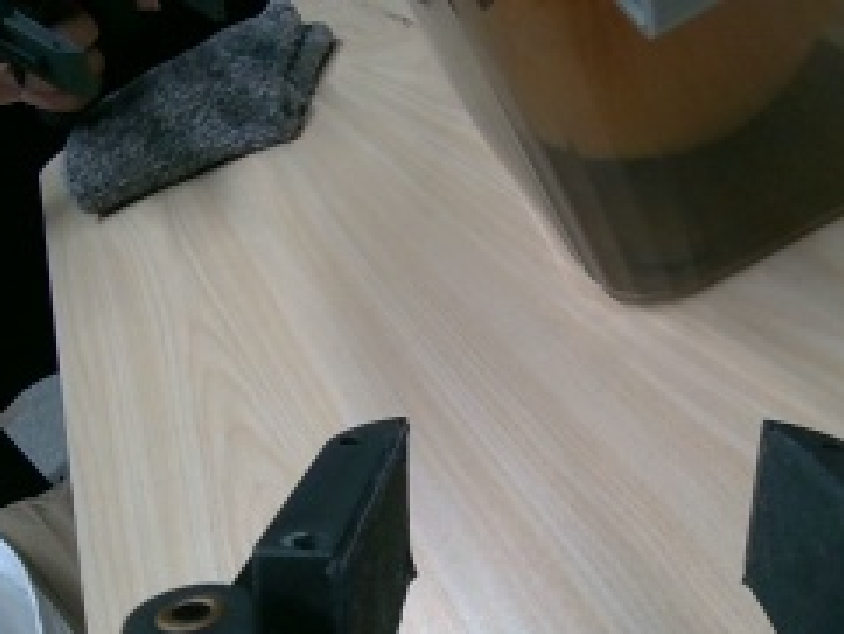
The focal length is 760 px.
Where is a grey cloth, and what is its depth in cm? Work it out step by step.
Pixel: (215, 103)
Endpoints: (71, 184), (333, 42)
Apparent span = sqrt((333 - 71)**2 + (184 - 42)**2) = 298 px
Physical span ~ 18.0 cm
Depth = focal length * physical span / apparent span = 760 * 18.0 / 298 = 45.9 cm
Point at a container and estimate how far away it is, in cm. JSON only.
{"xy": [695, 124], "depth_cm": 18.6}
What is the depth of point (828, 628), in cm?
8.3
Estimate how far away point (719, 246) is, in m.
0.219
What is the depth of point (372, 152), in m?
0.378
